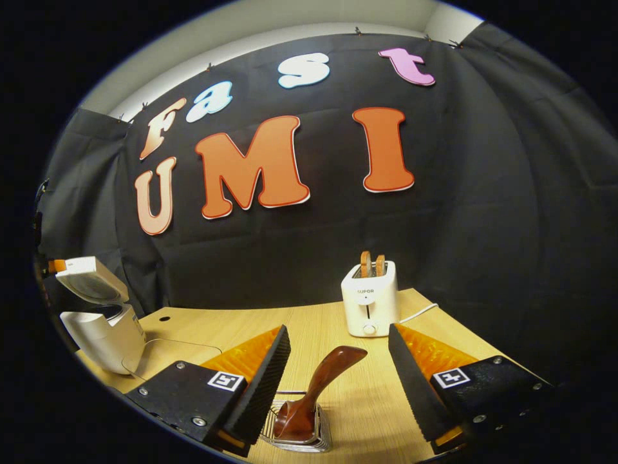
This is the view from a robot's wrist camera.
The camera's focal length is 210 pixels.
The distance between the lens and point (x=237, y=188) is 0.598 m.
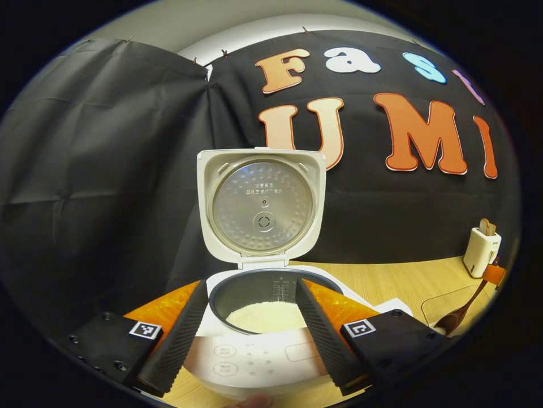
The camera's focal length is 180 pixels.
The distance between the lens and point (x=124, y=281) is 0.442 m.
